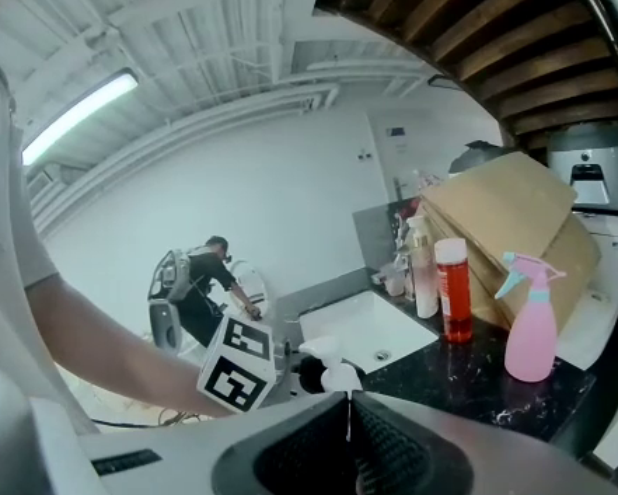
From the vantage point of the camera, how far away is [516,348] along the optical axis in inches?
7.99

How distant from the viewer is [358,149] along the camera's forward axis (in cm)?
260.2

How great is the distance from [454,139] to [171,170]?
3904mm

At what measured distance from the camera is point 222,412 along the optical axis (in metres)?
0.199

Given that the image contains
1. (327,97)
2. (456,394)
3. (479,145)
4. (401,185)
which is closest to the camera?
(456,394)

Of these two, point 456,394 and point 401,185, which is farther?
point 401,185

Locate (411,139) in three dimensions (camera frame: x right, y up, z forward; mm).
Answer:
(1366, 1584, 2667)

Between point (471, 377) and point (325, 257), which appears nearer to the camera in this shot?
point (471, 377)

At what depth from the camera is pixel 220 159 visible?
2424 millimetres

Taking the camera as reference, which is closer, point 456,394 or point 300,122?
point 456,394

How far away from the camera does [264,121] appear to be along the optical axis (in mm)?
2445

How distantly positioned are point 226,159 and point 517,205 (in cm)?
268.9

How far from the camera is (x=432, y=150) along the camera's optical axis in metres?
2.706

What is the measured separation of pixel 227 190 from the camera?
2456 mm

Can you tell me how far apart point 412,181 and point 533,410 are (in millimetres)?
3047

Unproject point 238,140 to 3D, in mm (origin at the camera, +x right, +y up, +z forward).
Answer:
(-840, 1245, 2431)

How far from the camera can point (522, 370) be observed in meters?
0.186

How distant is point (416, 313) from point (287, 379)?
43.5 cm

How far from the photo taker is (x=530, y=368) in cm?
17.5

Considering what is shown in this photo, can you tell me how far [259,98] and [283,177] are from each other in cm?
87.8

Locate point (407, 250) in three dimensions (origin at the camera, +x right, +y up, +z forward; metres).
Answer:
(0.294, -0.003, 0.595)

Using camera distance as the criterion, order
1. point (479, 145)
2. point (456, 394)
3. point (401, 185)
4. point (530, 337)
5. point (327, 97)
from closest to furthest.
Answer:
1. point (530, 337)
2. point (456, 394)
3. point (479, 145)
4. point (327, 97)
5. point (401, 185)

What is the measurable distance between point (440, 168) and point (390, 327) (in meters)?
3.066
